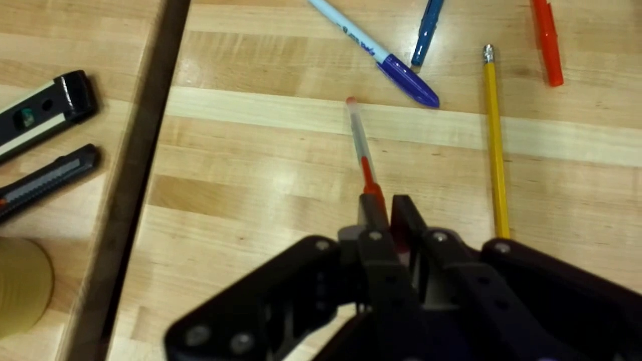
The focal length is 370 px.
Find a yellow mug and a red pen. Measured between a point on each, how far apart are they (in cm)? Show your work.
Yellow mug: at (25, 264), depth ≈ 28.8 cm
Red pen: at (542, 16), depth ≈ 26.5 cm
Difference in the image plane ≈ 43.2 cm
Depth difference = 28.8 − 26.5 = 2.3 cm
Straight-line distance = √(difference in the image plane² + depth difference²) = √(43.2² + 2.3²) = 43.3 cm
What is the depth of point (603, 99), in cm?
25.6
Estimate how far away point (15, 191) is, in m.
0.314
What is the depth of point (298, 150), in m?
0.294
